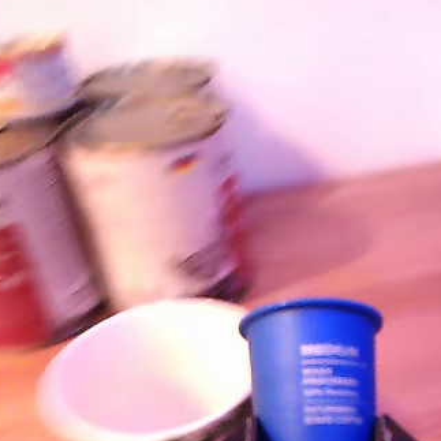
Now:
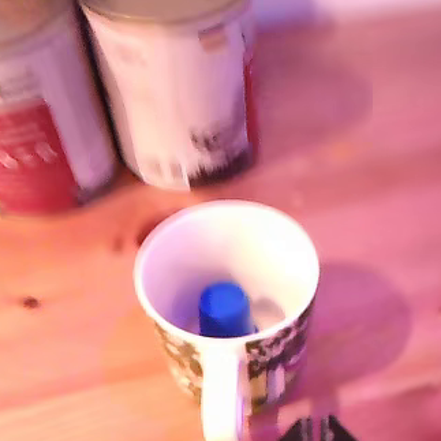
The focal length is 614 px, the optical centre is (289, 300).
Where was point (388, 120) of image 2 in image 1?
[391, 255]
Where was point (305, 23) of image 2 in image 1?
[308, 184]
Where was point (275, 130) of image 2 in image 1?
[272, 268]
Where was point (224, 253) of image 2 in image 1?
[178, 358]
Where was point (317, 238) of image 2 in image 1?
hidden
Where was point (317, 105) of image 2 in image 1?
[318, 246]
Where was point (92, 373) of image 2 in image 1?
out of view
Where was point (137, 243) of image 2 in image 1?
hidden
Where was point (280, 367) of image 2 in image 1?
out of view
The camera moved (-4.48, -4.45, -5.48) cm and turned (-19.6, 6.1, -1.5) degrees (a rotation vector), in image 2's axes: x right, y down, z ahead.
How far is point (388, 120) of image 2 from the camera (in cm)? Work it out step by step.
In image 1: (391, 255)
Lens distortion: small
With the camera's turn undone = (391, 255) rotated by (19.6, -6.1, 1.5) degrees = (334, 33)
Shift in y = 33 - 120 = -87 px
Pixels from centre = 33 - 300 = -267 px
Depth = (focal length * move down - pixels from centre * move ahead) / shift = (614 * (-4.45) - (-267) * (-5.48)) / (-87) = (-2732.3 - 1463.16) / (-87) = -4195.46 / (-87) = 48.2 cm
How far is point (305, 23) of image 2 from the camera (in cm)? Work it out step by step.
In image 1: (308, 184)
Lens distortion: small
With the camera's turn undone = (308, 184) rotated by (19.6, -6.1, 1.5) degrees = (246, -60)
Shift in y = -60 - 23 = -83 px
Pixels from centre = -60 - 300 = -360 px
Depth = (focal length * move down - pixels from centre * move ahead) / shift = (614 * (-4.45) - (-360) * (-5.48)) / (-83) = (-2732.3 - 1972.8) / (-83) = -4705.1 / (-83) = 56.7 cm
